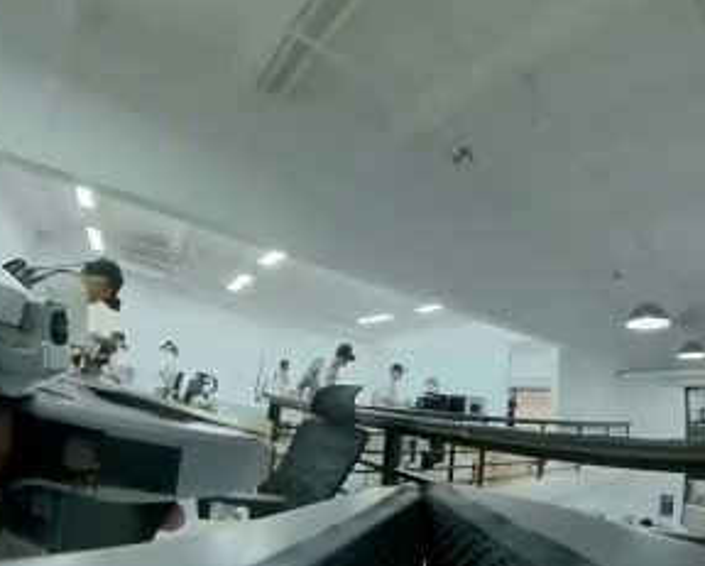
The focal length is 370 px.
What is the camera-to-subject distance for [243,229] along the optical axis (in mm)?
2814

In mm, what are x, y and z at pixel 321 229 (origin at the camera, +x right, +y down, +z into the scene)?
(-256, -442, 3068)

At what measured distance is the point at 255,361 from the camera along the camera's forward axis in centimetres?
616.9

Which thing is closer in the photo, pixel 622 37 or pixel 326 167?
pixel 622 37

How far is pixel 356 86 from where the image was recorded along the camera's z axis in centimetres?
280.2

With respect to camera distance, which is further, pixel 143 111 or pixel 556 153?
pixel 556 153

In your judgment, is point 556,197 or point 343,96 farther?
point 556,197

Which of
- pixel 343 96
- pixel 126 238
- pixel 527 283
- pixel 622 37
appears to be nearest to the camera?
pixel 622 37

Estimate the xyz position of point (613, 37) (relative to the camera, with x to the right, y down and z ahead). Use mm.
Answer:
(1665, -1713, 1842)

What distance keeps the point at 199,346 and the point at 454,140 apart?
4837mm

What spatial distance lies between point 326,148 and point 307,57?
2.511 feet

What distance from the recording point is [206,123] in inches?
104.71

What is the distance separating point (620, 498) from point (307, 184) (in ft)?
22.38

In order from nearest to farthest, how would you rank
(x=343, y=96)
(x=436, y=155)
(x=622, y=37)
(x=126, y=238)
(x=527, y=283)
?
(x=622, y=37) → (x=343, y=96) → (x=436, y=155) → (x=527, y=283) → (x=126, y=238)

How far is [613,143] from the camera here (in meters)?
2.63

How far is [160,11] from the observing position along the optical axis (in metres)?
2.28

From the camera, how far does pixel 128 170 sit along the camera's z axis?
2457 mm

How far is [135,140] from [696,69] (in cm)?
404.2

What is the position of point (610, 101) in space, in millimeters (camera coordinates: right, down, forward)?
(1955, -1478, 2289)

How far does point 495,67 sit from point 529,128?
0.72 metres

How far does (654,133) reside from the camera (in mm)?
2354

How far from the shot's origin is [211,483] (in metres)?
0.13

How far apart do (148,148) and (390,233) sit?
204.3cm
